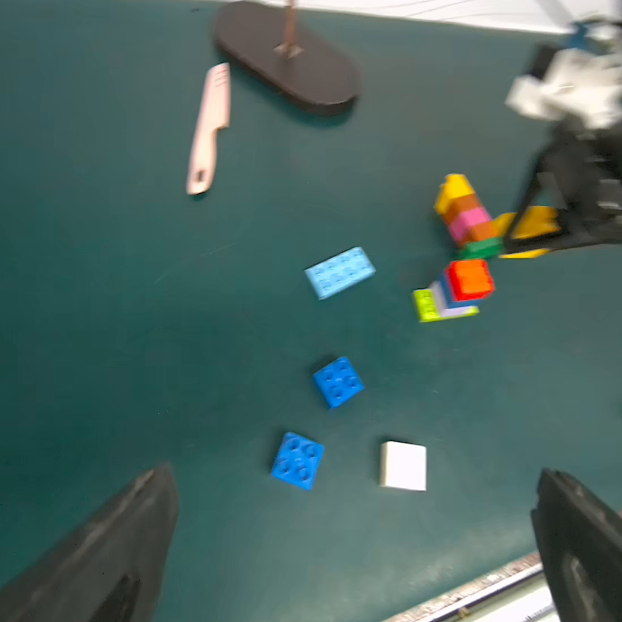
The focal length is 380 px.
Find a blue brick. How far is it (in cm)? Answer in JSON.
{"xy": [345, 268], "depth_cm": 39.5}
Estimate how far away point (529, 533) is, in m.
0.33
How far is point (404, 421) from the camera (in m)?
0.35
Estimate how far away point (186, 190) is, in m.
0.40
